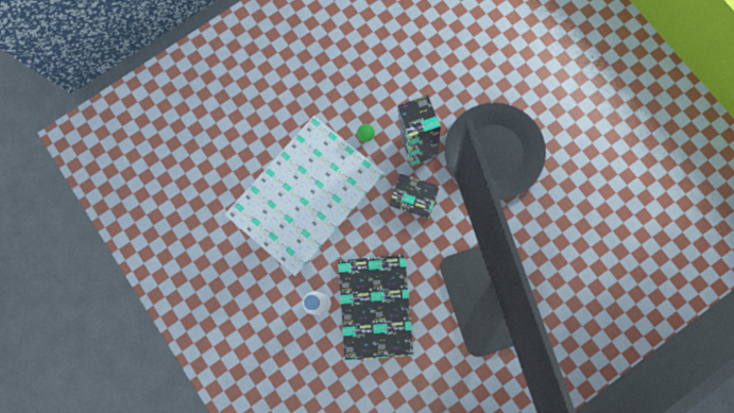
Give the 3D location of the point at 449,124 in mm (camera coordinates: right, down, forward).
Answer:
(187, -184, 1289)

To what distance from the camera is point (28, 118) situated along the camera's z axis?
86.11 inches

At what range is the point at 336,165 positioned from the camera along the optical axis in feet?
4.247

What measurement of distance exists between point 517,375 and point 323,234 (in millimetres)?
507

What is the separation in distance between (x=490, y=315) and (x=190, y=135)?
777mm

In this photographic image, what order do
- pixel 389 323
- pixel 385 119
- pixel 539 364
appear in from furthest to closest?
pixel 385 119 > pixel 389 323 > pixel 539 364

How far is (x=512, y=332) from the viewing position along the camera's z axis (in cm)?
103.6

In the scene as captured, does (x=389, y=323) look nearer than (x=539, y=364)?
No

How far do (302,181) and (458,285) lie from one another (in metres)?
0.412

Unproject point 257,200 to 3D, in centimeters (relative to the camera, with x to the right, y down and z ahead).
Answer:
(-24.1, -1.4, 129.5)

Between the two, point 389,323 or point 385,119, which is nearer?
point 389,323

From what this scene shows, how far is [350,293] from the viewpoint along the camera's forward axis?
4.020ft

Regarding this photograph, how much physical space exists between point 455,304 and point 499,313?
0.311 feet

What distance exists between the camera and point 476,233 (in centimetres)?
109.6

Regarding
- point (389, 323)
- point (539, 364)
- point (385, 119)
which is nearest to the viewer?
point (539, 364)

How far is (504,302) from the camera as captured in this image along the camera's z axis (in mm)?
1022

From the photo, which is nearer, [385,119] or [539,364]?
[539,364]

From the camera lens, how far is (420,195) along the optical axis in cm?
123.4

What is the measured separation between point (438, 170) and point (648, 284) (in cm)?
50.8

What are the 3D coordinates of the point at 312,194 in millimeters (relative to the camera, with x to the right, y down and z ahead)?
(-119, -26, 1286)

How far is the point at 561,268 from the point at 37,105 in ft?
6.416

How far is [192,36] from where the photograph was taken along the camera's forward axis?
138.7 cm

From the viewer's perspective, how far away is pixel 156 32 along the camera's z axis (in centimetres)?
216.9
